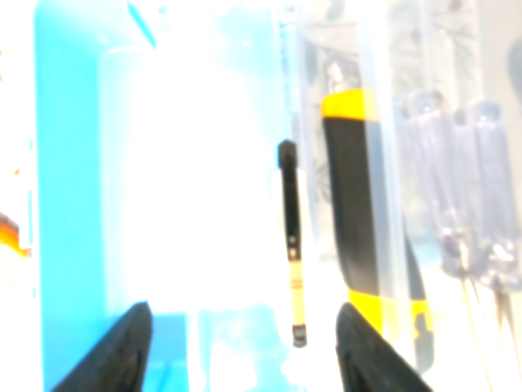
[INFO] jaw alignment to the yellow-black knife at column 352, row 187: 6 cm to the right, then 1 cm up
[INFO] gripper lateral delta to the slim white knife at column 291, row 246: 3 cm to the right
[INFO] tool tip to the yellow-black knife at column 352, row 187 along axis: 6 cm
